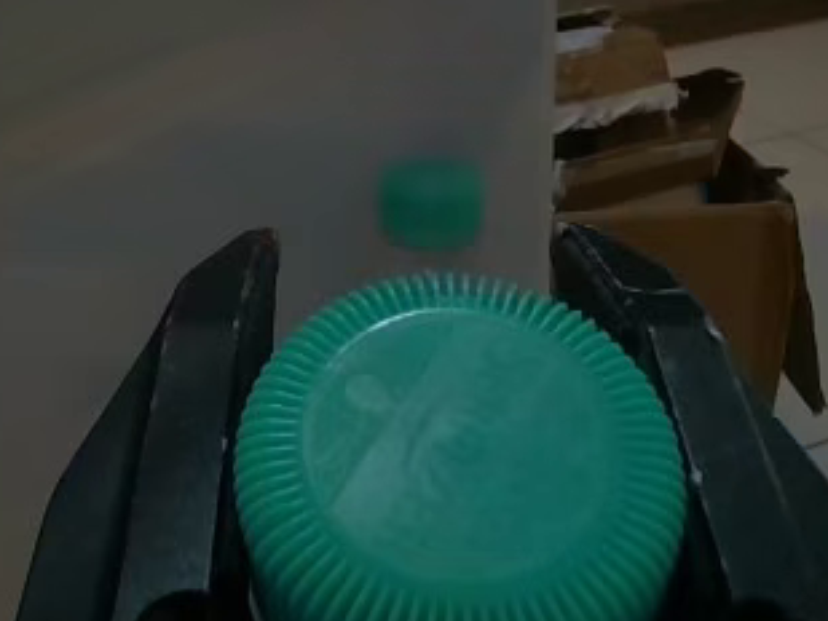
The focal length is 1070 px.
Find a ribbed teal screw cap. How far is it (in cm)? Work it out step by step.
Position in the image: (456, 461)
Endpoints: (253, 556), (679, 471)
Span in the image = sqrt((679 - 253)**2 + (556 - 471)**2) = 434 px
True span ~ 2.8 cm
Distance = focal length * true span / span in the image = 1070 * 2.8 / 434 = 6.9 cm
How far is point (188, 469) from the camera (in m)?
0.07
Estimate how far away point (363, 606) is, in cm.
6.3
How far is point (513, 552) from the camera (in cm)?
6.4
